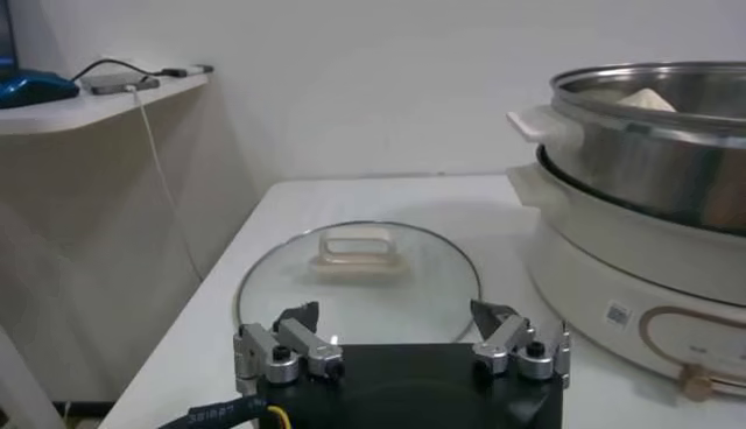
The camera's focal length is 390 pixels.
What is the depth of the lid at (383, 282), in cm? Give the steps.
Actual size ≈ 28.3 cm
Edge pixels: (243, 282), (479, 282)
Size in the image = 479 - 243 = 236 px
Depth = focal length * actual size / size in the image = 390 * 28.3 / 236 = 46.8 cm
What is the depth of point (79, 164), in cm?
79.7
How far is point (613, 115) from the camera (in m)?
0.27
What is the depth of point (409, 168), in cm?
75.2
